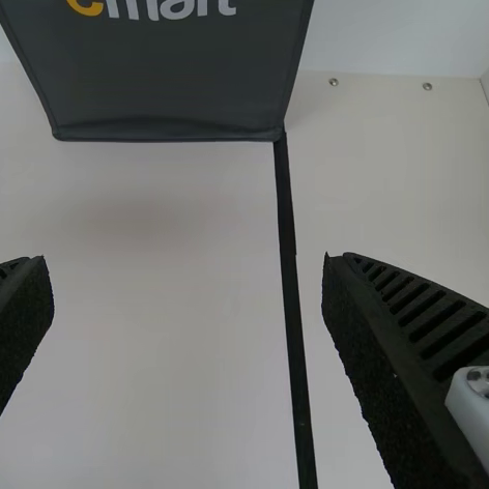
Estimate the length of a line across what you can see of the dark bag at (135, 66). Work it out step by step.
Actual size: about 28.8 cm
Opposite edges: (24, 66), (296, 66)
Size in pixels = 296 - 24 = 272 px
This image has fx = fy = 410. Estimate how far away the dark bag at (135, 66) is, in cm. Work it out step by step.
Distance from the camera = focal length * actual size / size in pixels = 410 * 28.8 / 272 = 43.4 cm
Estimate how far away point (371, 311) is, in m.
0.09
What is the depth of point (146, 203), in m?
0.49
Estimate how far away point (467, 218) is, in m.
0.51
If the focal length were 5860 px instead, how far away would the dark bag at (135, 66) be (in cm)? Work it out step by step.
Distance from the camera = focal length * actual size / size in pixels = 5860 * 28.8 / 272 = 620.5 cm
